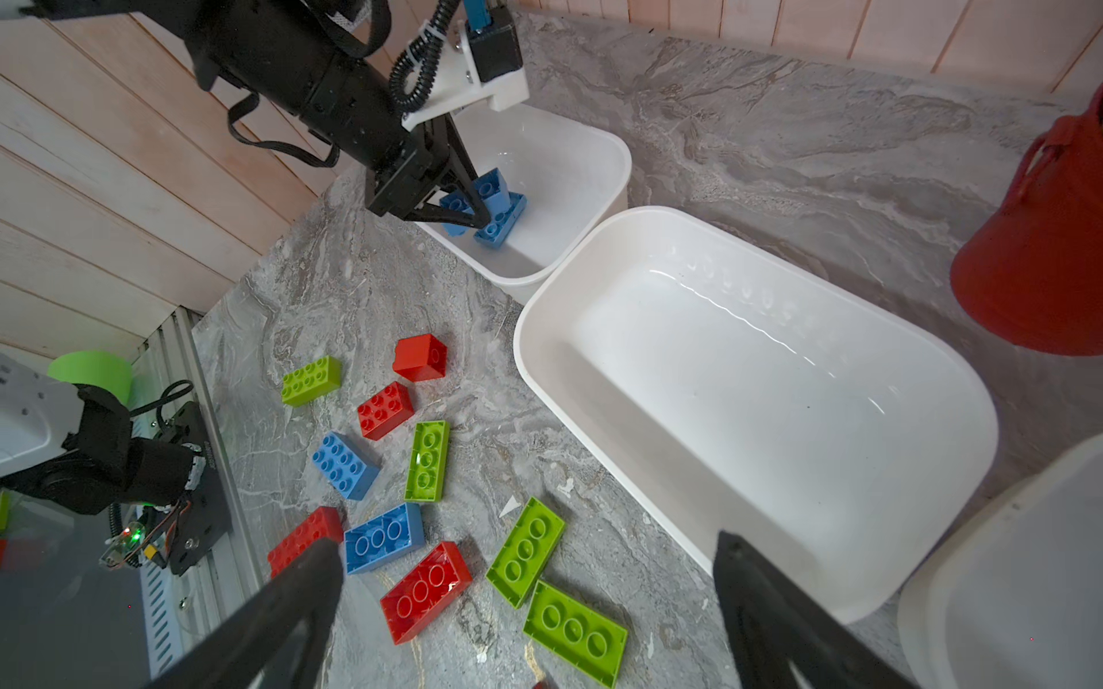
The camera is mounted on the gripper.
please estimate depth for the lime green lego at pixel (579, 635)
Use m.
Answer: About 0.252 meters from the camera.
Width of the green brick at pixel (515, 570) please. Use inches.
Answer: Roughly 1.4 inches.
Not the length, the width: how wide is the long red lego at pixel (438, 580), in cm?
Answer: It's about 3.8 centimeters across.
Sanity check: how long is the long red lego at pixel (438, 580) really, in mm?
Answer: About 72 millimeters.
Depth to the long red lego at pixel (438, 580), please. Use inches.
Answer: Estimated at 11.5 inches.
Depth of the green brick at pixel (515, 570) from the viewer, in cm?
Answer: It's 28.2 centimeters away.
